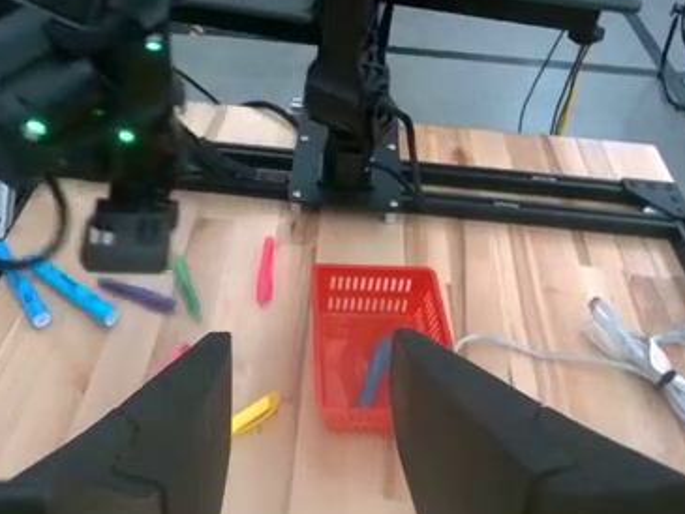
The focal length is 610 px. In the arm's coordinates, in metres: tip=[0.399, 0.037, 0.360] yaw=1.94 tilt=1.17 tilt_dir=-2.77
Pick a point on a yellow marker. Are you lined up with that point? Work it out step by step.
Yellow marker: pixel (248, 419)
Spot straight below the gripper: below the picture
Offset right in the picture ≈ -0.013 m
Offset up in the picture ≈ 0.204 m
Picture right, in the arm's axes = (cos(yaw), sin(yaw)) = (cos(1.94), sin(1.94)) = (-0.361, 0.933)
Picture up, in the arm's axes = (-sin(yaw), cos(yaw)) = (-0.933, -0.361)
Move = offset right × picture right + offset up × picture up = -0.013 × (-0.361, 0.933) + 0.204 × (-0.933, -0.361) = (-0.186, -0.086) m
Goal = tip + move = (0.399, 0.037) + (-0.186, -0.086) = (0.213, -0.049) m
Distance to move = √((-0.186)² + (-0.086)²) = 0.205 m
Lined up (within 0.02 m)? 0.205 ≥ 0.02, so no
